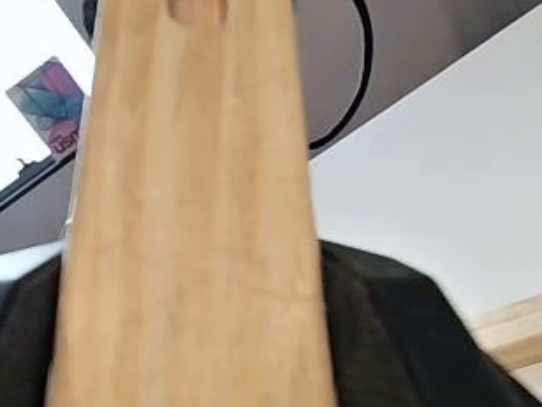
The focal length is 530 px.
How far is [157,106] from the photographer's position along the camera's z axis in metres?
0.089

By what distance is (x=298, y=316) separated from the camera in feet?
0.241

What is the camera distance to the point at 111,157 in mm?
83

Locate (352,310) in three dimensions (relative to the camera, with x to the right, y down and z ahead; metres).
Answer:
(0.010, 0.014, 0.070)

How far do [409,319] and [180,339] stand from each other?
28 mm

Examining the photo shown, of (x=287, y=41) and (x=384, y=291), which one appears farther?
(x=287, y=41)

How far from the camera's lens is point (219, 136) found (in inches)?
3.44

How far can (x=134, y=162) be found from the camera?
0.273 feet

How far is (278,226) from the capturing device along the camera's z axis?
0.080m

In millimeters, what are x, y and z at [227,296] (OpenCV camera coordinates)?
(-6, 13, 73)

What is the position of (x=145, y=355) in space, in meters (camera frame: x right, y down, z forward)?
(-0.017, 0.020, 0.068)

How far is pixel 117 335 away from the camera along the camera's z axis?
69mm

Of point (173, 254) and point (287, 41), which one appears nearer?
point (173, 254)

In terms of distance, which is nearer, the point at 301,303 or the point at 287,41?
the point at 301,303

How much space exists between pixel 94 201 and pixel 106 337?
22 millimetres

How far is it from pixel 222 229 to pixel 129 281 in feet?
0.052

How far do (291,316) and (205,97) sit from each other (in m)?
0.040

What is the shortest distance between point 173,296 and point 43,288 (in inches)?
0.73

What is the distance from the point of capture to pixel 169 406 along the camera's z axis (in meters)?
0.066

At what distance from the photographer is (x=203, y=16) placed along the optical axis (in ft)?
0.323
